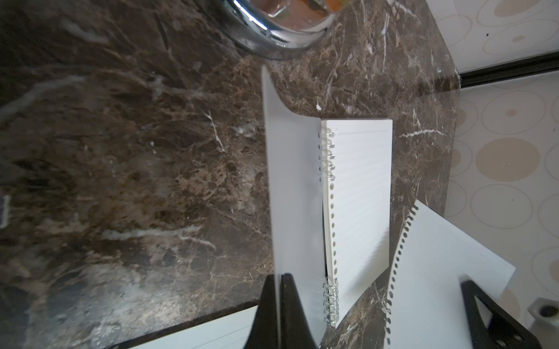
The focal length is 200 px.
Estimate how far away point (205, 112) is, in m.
0.12
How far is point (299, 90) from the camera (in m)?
0.17
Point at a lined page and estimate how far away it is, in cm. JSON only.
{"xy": [358, 215], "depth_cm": 22.5}
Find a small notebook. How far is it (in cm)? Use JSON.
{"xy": [329, 158], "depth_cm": 18.6}
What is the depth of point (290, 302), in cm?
7.4
